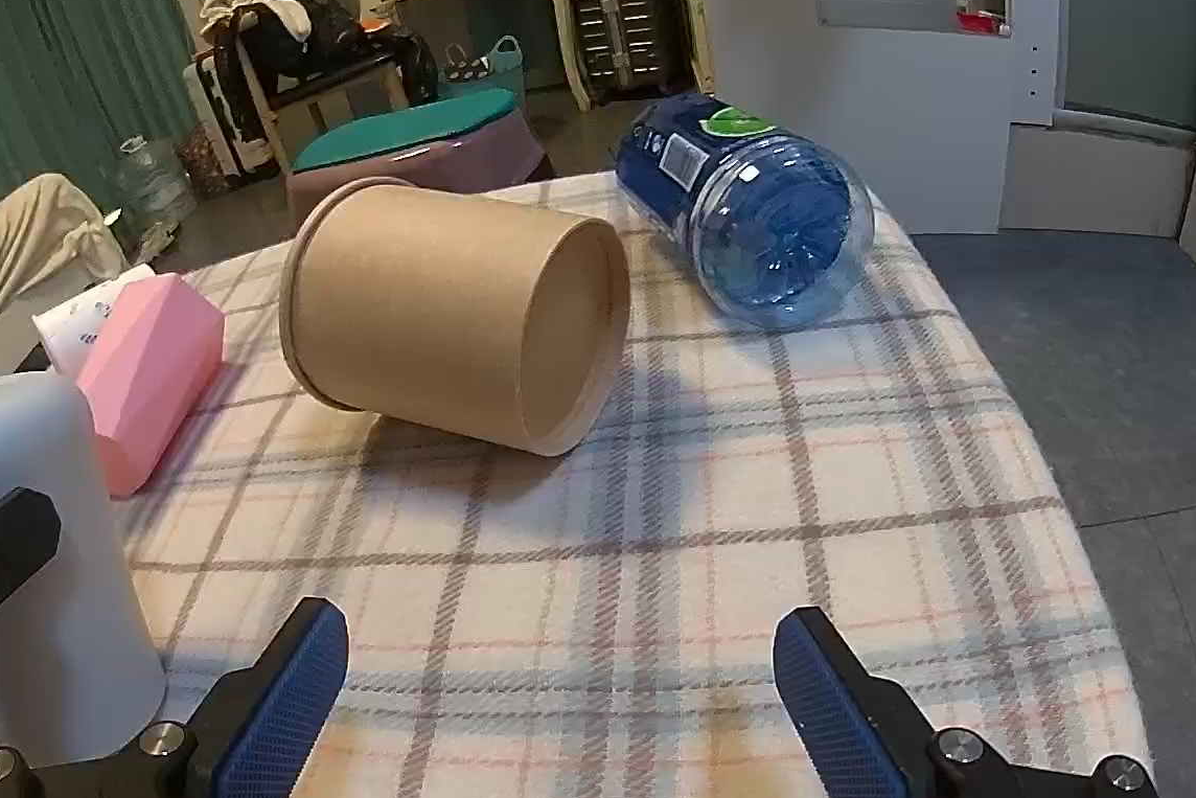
Comparing the pink faceted cup located at x=144, y=372 with the brown paper cup located at x=458, y=320, the object at greater depth is the pink faceted cup.
A grasp on the brown paper cup located at x=458, y=320 requires a jaw opening of about 2.9 in.
distance from the brown paper cup located at x=458, y=320 to the pink faceted cup located at x=144, y=372 is roughly 6.8 in
